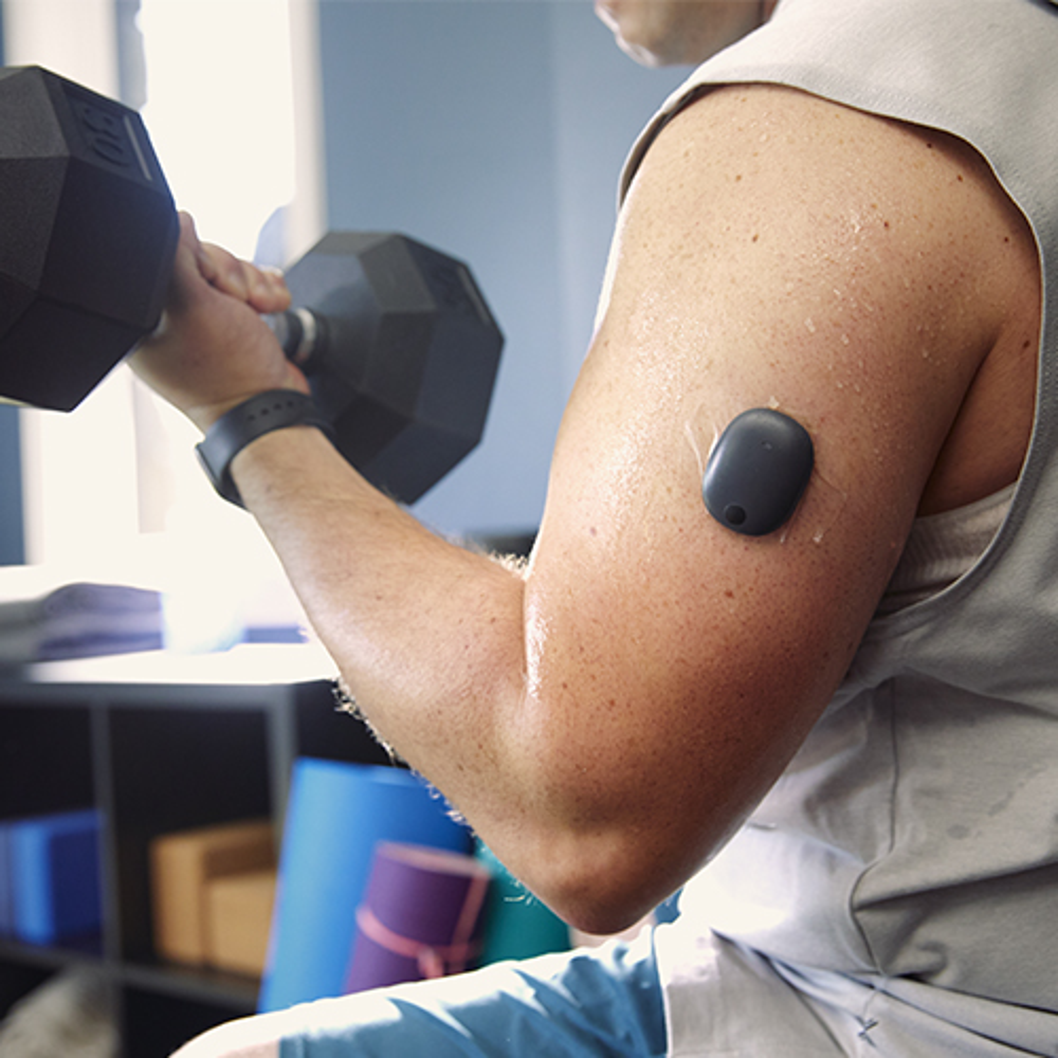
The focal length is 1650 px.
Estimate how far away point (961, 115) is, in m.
0.762
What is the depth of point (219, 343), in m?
0.974
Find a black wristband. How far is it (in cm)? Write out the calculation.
Location: (250, 430)
Opposite edges: (204, 468), (305, 394)
Size in the image = √((305 − 204)² + (468 − 394)²) = 125 px
Actual size ≈ 7.3 cm
Distance from the camera = focal length × actual size / size in the image = 1650 × 7.3 / 125 = 96.4 cm
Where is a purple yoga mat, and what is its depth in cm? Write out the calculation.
Location: (417, 917)
Opposite edges: (358, 991), (464, 855)
Size in the image = √((464 − 358)² + (991 − 855)²) = 172 px
Actual size ≈ 14.8 cm
Distance from the camera = focal length × actual size / size in the image = 1650 × 14.8 / 172 = 142.0 cm
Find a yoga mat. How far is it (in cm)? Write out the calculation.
Location: (339, 866)
Opposite edges: (267, 1010), (388, 769)
Size in the image = √((388 − 267)² + (1010 − 769)²) = 270 px
Actual size ≈ 24.2 cm
Distance from the camera = focal length × actual size / size in the image = 1650 × 24.2 / 270 = 147.9 cm
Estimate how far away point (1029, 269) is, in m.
0.763
